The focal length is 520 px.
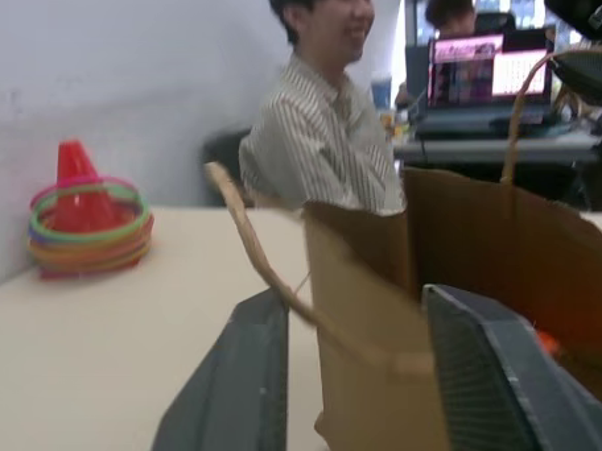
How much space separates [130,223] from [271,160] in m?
0.307

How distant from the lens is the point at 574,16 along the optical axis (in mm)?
294

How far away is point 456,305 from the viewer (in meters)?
0.085

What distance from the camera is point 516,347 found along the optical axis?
71mm

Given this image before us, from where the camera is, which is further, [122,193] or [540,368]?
[122,193]

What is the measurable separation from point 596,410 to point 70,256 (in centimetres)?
73.2

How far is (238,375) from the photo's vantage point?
0.224ft

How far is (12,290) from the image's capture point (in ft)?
2.195

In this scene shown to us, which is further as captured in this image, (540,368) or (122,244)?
(122,244)

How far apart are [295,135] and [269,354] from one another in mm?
885

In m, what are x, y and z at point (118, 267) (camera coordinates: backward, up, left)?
(-0.717, -0.058, 0.254)

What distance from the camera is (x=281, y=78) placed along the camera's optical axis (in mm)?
1019

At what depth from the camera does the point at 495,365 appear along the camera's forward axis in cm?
6.9

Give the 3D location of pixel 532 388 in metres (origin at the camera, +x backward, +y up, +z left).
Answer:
(-0.065, -0.021, -0.029)

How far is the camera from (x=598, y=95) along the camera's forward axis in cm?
26.5

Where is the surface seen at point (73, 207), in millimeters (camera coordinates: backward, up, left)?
(-764, 26, 335)

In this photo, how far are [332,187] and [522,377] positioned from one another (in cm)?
87.1

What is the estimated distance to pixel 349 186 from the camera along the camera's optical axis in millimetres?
988

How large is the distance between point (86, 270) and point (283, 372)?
0.699 meters
